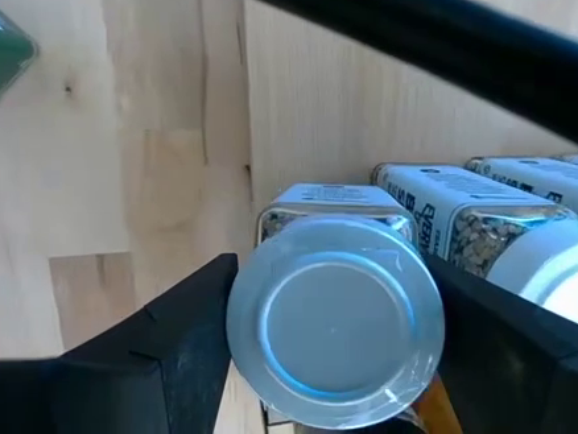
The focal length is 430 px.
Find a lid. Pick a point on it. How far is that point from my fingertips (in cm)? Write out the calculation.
Where the fingertips would meet: at (328, 271), depth ≈ 10.9 cm
Lid: at (335, 322), depth ≈ 8.1 cm
Ahead = object depth - fingertip depth = 8.1 - 10.9 = -2.8 cm
Right of the fingertips ≈ -0.1 cm
Down from the fingertips ≈ 0.5 cm
Distance = √(ahead² + right² + down²) = √((-2.8)² + (-0.1)² + 0.5²) = 2.8 cm
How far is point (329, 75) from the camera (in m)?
0.184
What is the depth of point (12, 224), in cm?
22.4
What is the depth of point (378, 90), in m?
0.188
